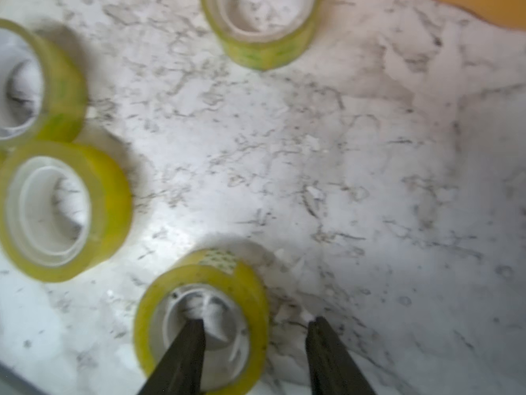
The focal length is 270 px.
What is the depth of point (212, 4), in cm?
8.7
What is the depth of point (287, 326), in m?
0.107
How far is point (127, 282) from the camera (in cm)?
11.3
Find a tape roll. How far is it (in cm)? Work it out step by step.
Location: (211, 288)
Endpoints: (147, 289), (265, 360)
Span in the image = sqrt((265 - 147)**2 + (360 - 289)**2) = 138 px
Real span ~ 4.8 cm
Depth = focal length * real span / span in the image = 270 * 4.8 / 138 = 9.4 cm
